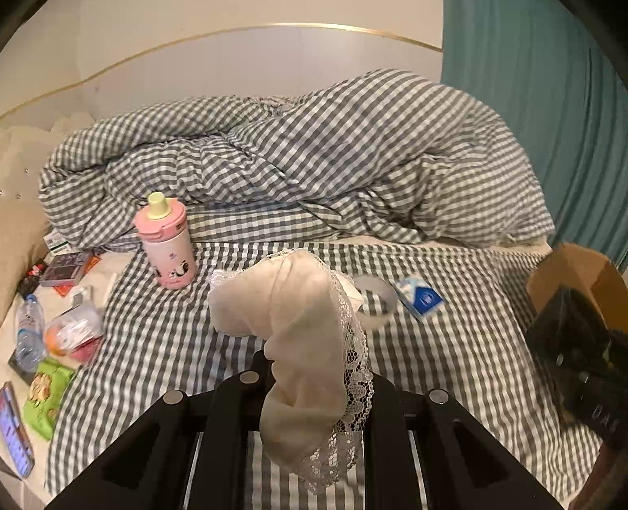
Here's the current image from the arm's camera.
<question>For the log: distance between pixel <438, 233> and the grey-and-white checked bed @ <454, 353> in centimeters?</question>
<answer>24.2 cm</answer>
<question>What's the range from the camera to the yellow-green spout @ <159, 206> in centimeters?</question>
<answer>29.2 cm</answer>
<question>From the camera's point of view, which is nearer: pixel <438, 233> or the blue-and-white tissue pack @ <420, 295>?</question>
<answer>the blue-and-white tissue pack @ <420, 295></answer>
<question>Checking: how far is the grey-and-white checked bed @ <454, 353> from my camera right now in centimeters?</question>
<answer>28.4 cm</answer>
